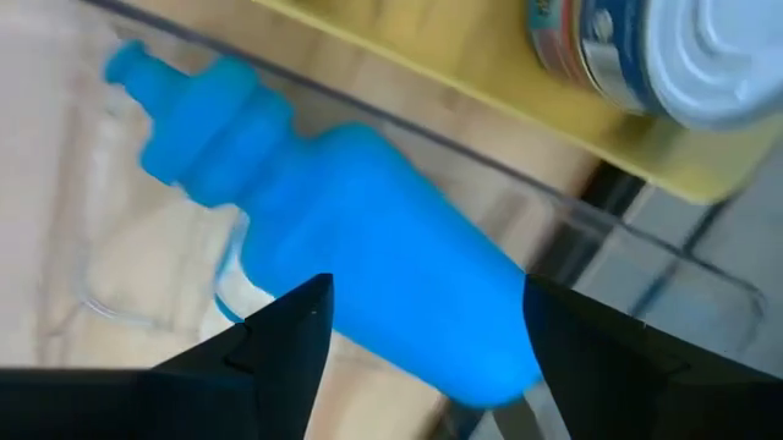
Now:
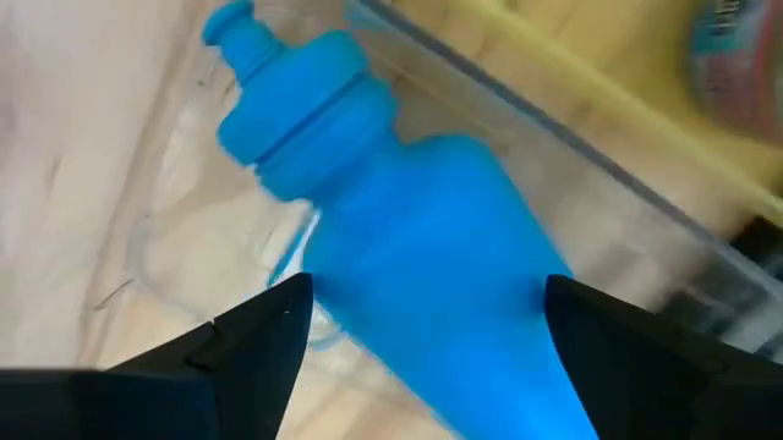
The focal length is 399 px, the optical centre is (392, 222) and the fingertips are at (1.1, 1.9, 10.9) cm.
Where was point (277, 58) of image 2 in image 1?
[179, 88]
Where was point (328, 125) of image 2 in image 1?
[237, 136]
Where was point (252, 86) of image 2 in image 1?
[162, 116]
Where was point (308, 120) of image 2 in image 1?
[219, 135]
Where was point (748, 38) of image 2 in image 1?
[557, 20]
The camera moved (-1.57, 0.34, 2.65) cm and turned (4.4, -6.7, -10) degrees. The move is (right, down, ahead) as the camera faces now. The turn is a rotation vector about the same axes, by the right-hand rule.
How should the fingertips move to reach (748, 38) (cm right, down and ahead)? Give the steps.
Match in image 1: (557, 20)
Lens distortion: small
With the camera's turn undone = (557, 20) rotated by (-4.4, 6.7, 10) degrees = (640, 82)
Disparity in x = 640 - 748 = -108 px
Pixels from centre = 640 - 392 = 248 px
Depth = (focal length × move right - pixels from centre × move ahead) / disparity = (399 × (-1.57) - 248 × 2.65) / (-108) = (-626.43 - 657.2) / (-108) = -1283.63 / (-108) = 11.9 cm
Right of the camera = (x - centre x) × depth / focal length = (748 - 392) × 11.9 / 399 = 10.6 cm
Down from the camera = (y - centre y) × depth / focal length = (38 - 222) × 11.9 / 399 = -5.5 cm
From the fingertips = (right, down, depth) - fingertips = (10.6, -5.5, 11.9) - (1.1, 1.9, 10.9) = (9.5, -7.4, 1.0) cm
Would the fingertips close on that exact spot? no
